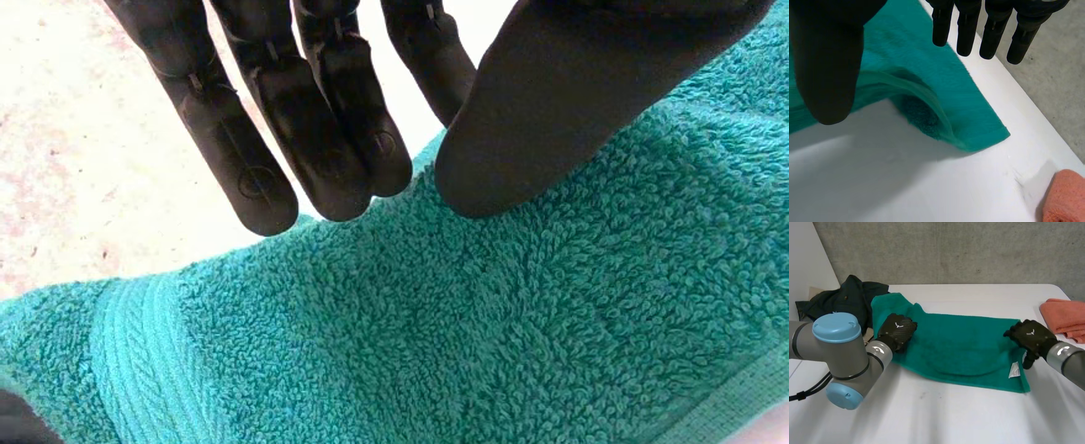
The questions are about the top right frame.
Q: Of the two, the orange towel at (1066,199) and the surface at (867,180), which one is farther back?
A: The orange towel at (1066,199) is further.
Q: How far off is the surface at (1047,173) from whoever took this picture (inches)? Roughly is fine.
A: Looks like 13 in.
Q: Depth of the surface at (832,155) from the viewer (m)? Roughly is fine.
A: About 0.14 m from the camera.
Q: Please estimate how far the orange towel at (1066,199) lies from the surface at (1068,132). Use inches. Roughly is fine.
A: It comes to 14 in.
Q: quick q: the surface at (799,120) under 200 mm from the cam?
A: yes
